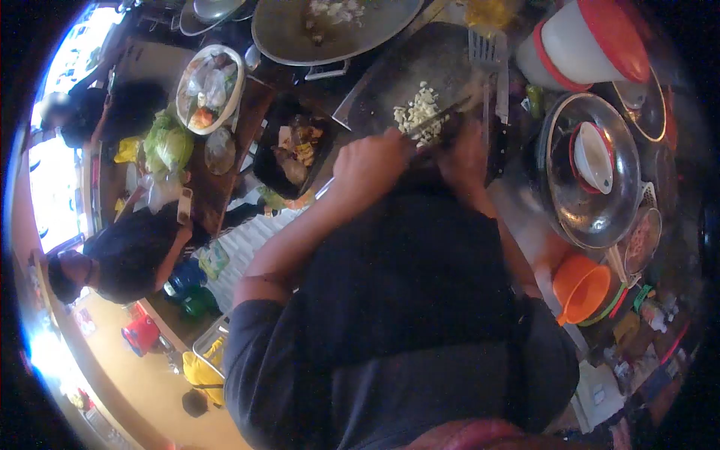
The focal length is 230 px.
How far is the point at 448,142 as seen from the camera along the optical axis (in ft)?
1.233

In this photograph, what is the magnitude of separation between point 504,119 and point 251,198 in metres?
1.600

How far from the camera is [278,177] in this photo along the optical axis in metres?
1.011

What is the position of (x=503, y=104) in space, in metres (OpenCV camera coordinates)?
(0.261, -0.232, 0.334)

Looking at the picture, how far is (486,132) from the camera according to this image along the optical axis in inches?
13.96

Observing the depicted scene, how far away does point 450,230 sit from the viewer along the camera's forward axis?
0.311 metres

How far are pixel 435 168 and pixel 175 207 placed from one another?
3.483ft

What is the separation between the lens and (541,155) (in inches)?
11.94

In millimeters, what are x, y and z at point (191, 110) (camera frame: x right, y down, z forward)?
(-580, -388, 528)

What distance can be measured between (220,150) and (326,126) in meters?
0.474

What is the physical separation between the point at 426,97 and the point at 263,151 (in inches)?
35.08

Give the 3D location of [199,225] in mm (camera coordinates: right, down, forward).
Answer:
(-715, -9, 807)

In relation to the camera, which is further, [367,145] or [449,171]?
[449,171]

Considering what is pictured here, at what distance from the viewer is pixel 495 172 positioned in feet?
1.226

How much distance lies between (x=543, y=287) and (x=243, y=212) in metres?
1.800

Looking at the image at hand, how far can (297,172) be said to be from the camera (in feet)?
3.226

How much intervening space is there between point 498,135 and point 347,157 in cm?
29.0

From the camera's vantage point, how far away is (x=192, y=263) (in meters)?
1.664

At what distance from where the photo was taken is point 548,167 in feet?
0.955
